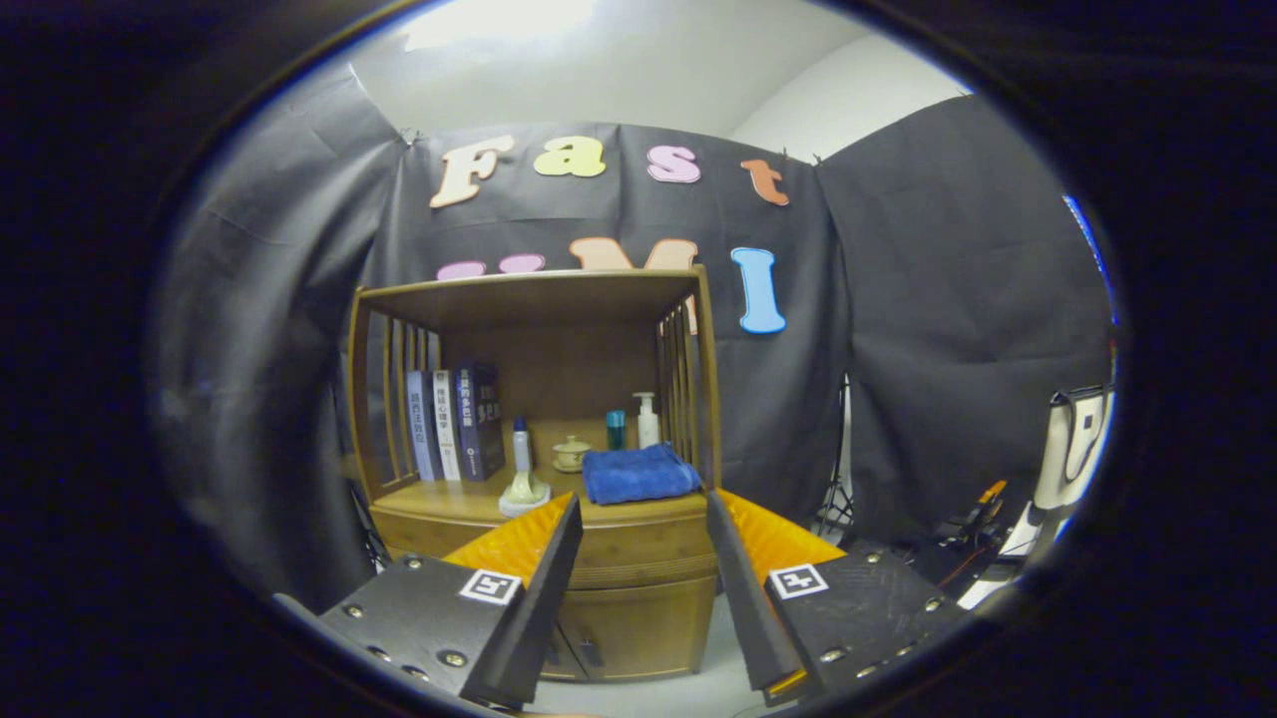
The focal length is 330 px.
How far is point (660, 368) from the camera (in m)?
0.757
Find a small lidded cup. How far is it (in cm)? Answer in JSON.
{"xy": [572, 453], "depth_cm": 62.4}
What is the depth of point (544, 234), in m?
0.831
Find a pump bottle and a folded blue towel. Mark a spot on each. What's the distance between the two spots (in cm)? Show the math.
Pump bottle: at (647, 420), depth ≈ 68.5 cm
Folded blue towel: at (638, 474), depth ≈ 47.2 cm
Offset across the image ≈ 6.2 cm
Depth offset = 68.5 - 47.2 = 21.3 cm
Total distance = √(offset across the image² + depth offset²) = √(6.2² + 21.3²) = 22.2 cm
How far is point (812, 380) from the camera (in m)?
0.936
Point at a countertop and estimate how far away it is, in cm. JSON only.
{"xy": [449, 504], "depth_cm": 41.2}
